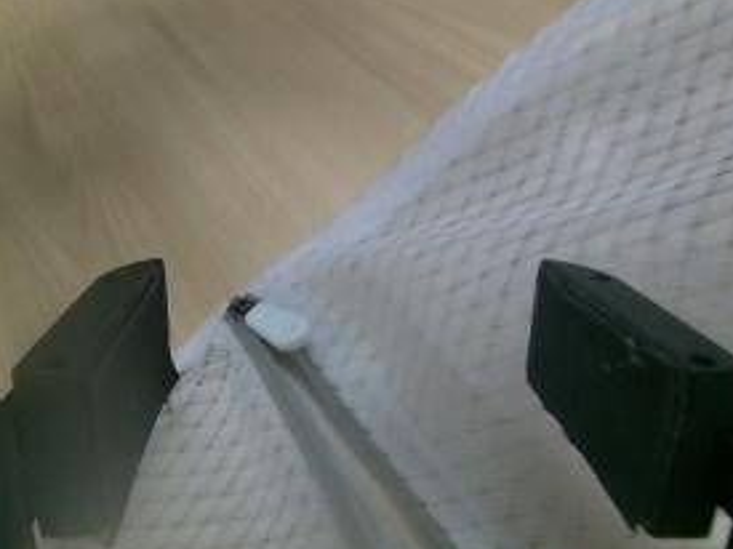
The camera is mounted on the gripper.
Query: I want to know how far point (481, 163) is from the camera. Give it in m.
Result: 0.161 metres
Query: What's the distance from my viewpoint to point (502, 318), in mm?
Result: 145 millimetres
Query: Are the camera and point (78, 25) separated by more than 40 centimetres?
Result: nope
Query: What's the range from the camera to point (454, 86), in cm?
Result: 19.5 centimetres
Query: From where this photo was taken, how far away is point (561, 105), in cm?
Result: 15.6 centimetres
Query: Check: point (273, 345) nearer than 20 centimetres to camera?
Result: yep
